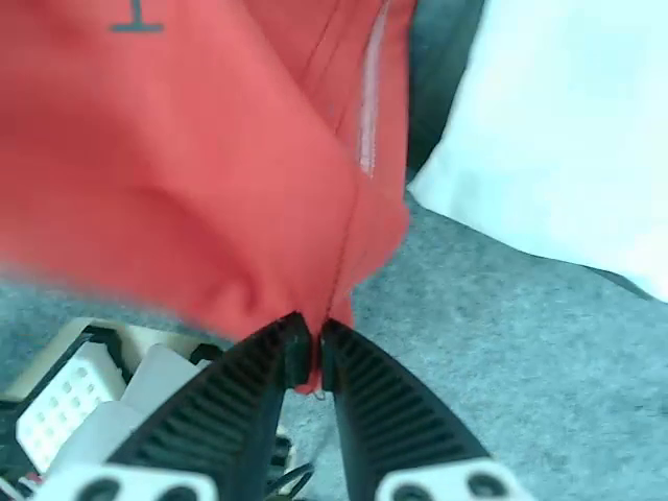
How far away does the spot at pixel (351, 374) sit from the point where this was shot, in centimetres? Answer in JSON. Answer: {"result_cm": 10.9}
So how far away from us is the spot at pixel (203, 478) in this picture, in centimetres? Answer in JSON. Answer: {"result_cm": 7.4}
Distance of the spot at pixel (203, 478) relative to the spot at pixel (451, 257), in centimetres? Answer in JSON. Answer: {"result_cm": 17.4}
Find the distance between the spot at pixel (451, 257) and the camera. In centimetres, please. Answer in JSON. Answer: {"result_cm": 22.8}
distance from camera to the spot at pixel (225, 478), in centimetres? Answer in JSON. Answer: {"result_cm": 7.8}
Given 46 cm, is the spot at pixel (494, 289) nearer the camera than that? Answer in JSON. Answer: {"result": true}
